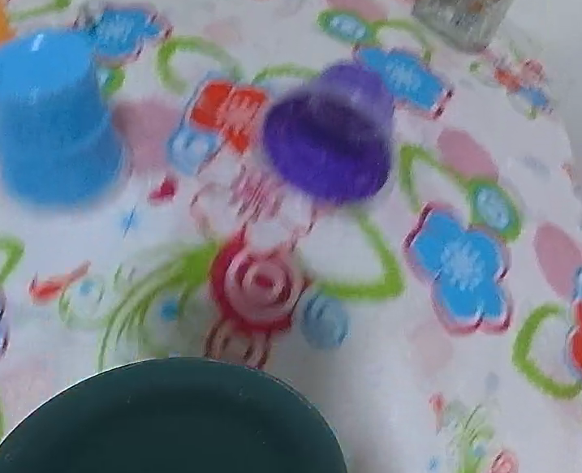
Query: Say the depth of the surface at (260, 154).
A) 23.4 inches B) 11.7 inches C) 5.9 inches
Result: B
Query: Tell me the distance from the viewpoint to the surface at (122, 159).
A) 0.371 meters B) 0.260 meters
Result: B
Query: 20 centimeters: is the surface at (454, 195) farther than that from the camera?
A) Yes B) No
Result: A
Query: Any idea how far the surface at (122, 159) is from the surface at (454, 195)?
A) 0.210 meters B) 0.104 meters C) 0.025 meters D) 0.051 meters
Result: A
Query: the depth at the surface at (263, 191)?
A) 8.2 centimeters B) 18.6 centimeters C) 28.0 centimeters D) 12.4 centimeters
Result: C
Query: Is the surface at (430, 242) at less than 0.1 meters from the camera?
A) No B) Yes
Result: A
